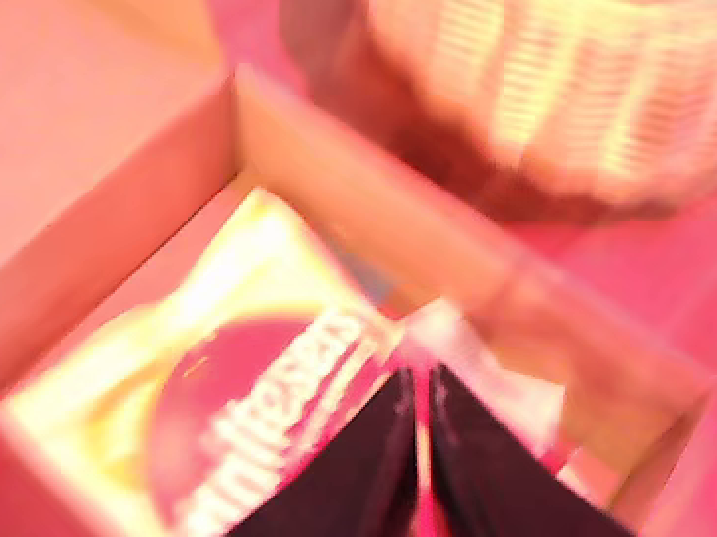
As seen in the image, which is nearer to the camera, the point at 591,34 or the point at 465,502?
the point at 465,502

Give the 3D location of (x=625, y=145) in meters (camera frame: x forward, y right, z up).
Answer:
(0.332, 0.101, 0.047)

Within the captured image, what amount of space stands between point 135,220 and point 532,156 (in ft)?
0.513

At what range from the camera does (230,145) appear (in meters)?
0.351

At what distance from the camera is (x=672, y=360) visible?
10.93 inches

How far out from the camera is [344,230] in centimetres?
35.5

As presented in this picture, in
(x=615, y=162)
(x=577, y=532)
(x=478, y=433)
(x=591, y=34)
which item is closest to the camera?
(x=577, y=532)

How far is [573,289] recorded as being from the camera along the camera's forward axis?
286 mm

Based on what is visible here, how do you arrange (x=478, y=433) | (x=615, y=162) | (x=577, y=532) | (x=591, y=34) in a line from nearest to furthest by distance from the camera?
1. (x=577, y=532)
2. (x=478, y=433)
3. (x=591, y=34)
4. (x=615, y=162)

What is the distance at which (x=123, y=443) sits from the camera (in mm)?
305

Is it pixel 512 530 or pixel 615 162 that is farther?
pixel 615 162

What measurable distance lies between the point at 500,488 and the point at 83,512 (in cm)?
24.7

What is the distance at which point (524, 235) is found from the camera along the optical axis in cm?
36.6

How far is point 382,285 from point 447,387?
22.5 cm

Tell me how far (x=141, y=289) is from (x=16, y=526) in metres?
0.091

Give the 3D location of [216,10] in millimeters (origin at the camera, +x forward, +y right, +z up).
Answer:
(417, -67, 122)

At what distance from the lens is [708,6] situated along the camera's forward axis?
10.63 inches

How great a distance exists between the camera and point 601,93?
311mm

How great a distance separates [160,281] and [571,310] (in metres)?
0.156

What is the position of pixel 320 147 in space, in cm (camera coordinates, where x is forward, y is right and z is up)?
(32.3, -1.4, 4.4)

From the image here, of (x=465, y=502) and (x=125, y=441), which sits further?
(x=125, y=441)

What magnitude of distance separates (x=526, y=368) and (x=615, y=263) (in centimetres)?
6.3

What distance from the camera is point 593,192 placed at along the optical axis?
0.375 meters
